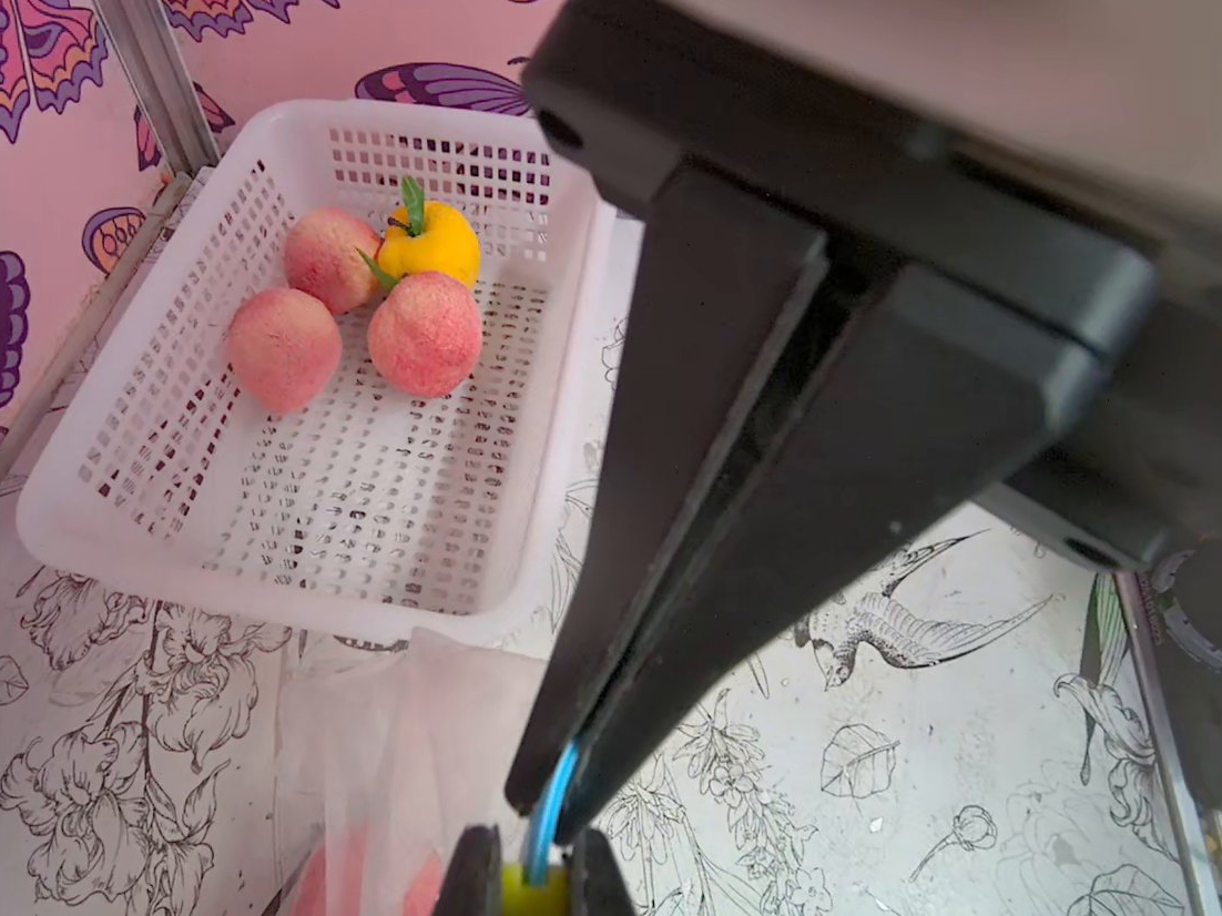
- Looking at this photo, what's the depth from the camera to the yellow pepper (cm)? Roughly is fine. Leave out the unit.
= 51
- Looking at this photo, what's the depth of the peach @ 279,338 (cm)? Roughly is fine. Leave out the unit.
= 46
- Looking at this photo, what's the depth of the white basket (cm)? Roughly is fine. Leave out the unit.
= 48
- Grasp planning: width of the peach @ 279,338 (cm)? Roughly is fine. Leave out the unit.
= 7
